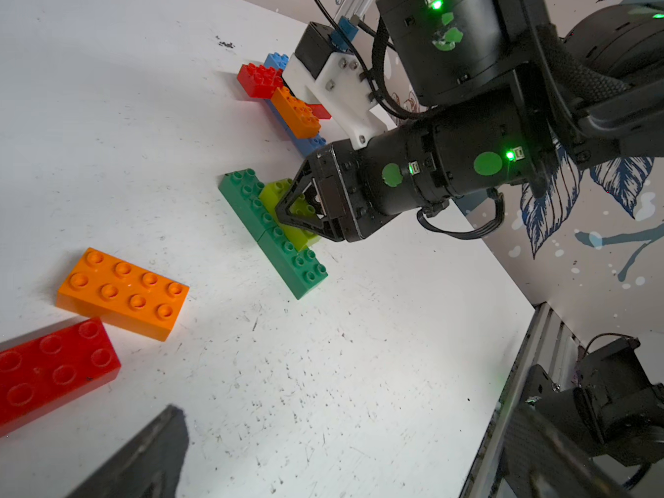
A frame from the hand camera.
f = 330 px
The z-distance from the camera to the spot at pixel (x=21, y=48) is 28cm.
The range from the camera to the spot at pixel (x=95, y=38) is 33cm.
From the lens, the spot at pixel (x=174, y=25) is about 42cm away.
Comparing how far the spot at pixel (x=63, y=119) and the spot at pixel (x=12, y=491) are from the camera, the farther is the spot at pixel (x=63, y=119).
